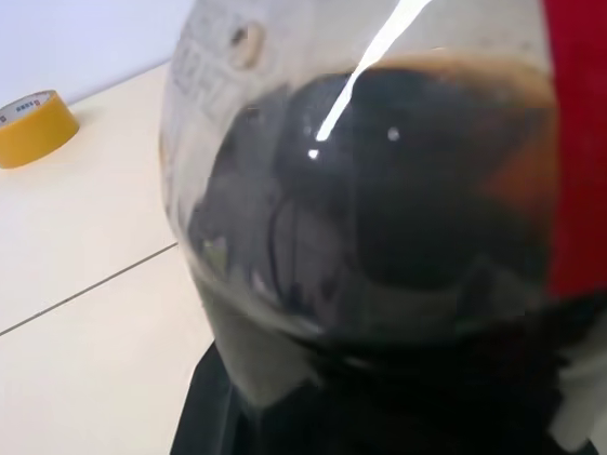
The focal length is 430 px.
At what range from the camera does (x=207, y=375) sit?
7.3 cm

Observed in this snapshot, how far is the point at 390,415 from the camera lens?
5.2cm

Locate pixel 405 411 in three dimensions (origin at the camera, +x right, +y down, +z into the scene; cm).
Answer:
(1.2, 2.2, 5.1)

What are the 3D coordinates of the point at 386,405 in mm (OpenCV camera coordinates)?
(10, 22, 52)

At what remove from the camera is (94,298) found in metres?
0.235

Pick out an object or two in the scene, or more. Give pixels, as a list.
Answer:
- bottle [404,218]
- drink [425,197]

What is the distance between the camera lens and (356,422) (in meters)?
0.054

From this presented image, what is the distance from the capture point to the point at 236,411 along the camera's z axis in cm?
6.5

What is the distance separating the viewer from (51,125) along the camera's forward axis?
42.7 cm

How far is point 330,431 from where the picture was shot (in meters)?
0.056

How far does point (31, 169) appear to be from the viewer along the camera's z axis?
1.369ft
